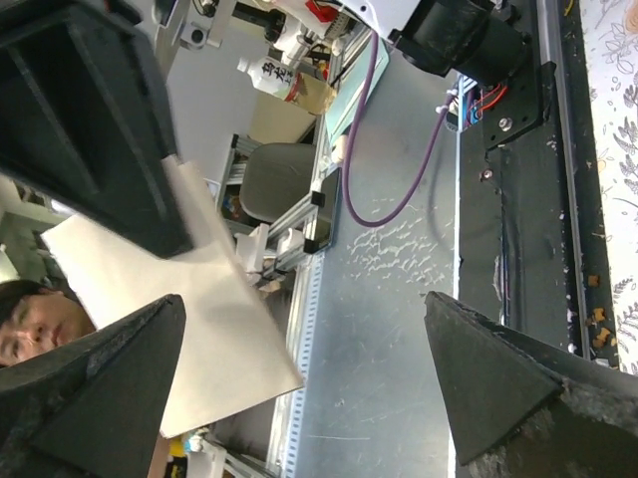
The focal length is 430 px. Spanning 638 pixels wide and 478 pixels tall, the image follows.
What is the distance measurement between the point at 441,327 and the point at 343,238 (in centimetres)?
62.1

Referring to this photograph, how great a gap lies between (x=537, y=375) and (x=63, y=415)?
3.27 inches

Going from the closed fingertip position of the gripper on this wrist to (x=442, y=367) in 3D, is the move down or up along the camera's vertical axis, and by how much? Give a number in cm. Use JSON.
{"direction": "down", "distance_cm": 1.9}

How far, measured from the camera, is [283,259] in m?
0.935

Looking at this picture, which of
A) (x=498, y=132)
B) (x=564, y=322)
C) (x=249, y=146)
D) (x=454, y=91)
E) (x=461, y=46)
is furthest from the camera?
(x=249, y=146)

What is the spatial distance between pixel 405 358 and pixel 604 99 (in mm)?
327

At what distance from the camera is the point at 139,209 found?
0.473 feet

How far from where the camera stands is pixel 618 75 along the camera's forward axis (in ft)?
1.218

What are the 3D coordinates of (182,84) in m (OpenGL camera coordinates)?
(-0.727, 0.826, -2.280)

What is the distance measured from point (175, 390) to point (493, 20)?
0.466 metres

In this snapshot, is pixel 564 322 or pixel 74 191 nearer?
pixel 74 191

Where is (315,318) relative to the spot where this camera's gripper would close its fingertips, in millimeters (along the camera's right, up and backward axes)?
(-2, -119, -608)

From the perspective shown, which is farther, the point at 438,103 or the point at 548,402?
the point at 438,103

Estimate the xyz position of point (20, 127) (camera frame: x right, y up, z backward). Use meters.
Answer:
(-0.101, 0.038, -0.143)

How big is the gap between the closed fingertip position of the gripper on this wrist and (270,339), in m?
0.020

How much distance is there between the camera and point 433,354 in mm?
139

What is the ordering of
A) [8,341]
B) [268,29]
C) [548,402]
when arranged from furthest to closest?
1. [268,29]
2. [8,341]
3. [548,402]

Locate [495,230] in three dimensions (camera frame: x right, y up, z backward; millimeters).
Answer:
(177, 8, -437)

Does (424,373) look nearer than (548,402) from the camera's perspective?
No

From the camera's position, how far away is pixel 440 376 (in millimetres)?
132

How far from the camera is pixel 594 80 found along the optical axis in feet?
1.283

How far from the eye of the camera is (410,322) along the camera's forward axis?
1.710 feet

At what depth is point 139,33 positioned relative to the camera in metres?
0.156

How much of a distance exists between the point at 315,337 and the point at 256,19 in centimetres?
106.0

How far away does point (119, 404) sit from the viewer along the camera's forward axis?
94 millimetres

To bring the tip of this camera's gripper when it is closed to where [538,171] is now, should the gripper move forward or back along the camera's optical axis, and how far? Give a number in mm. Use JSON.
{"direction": "forward", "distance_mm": 265}

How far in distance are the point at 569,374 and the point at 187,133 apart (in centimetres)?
242.7
